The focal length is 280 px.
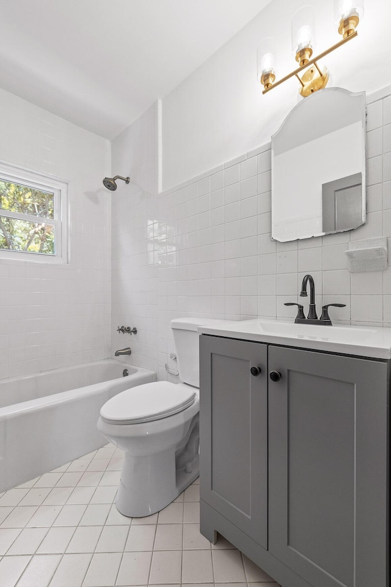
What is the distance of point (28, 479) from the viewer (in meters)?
1.54

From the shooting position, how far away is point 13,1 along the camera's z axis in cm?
146

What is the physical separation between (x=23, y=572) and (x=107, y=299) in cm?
196

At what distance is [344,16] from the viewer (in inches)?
43.2

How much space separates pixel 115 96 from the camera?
2.16 m

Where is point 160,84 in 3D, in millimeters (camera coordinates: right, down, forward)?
(-252, -1496, 2041)

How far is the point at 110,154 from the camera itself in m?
2.75

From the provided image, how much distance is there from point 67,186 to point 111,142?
65 centimetres

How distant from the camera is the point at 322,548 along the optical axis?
2.57ft

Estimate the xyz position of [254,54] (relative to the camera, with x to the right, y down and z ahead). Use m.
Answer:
(0.33, -1.32, 1.58)

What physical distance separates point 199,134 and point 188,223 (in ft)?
1.92

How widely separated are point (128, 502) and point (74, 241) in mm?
1997

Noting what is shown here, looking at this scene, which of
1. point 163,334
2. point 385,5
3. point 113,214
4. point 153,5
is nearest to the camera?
point 385,5

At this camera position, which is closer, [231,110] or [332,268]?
[332,268]

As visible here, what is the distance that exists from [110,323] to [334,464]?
7.59 feet

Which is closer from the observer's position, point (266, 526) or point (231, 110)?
point (266, 526)

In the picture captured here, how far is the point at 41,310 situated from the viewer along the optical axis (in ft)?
7.45

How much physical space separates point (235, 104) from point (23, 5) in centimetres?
121

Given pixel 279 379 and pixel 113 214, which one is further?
pixel 113 214

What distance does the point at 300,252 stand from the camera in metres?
1.35

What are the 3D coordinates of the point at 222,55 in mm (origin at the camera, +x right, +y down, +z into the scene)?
(162, -1450, 1739)

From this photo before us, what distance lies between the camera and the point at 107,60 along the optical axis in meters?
1.83

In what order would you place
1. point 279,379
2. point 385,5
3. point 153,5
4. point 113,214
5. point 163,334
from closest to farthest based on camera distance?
1. point 279,379
2. point 385,5
3. point 153,5
4. point 163,334
5. point 113,214
